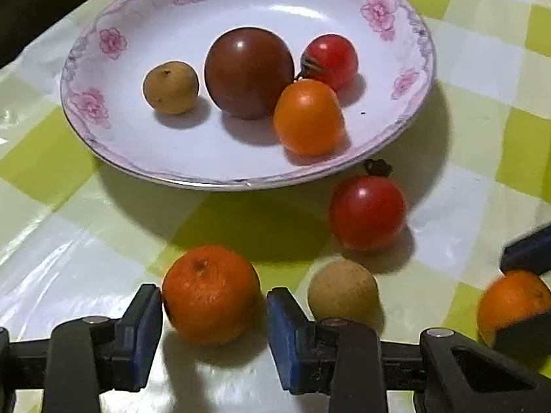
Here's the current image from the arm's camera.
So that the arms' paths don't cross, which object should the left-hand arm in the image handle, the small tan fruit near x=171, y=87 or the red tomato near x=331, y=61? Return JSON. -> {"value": "the small tan fruit"}
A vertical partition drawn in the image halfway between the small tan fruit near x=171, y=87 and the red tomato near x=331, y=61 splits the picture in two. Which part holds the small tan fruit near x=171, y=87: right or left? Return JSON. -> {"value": "left"}
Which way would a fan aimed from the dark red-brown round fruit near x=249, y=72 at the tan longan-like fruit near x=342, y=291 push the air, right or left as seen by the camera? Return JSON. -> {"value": "right"}
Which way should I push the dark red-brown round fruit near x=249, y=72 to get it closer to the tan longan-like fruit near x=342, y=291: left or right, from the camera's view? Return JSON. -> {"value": "right"}
